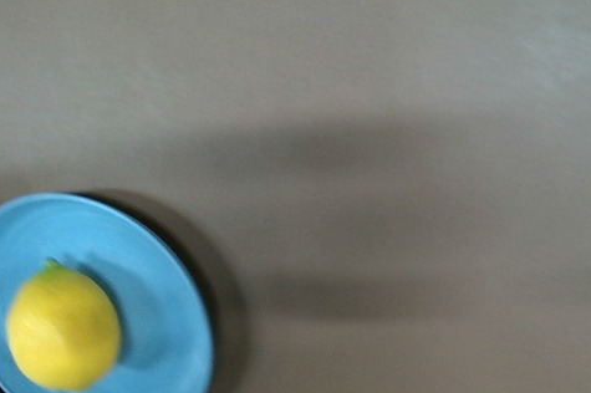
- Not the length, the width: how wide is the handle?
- not found
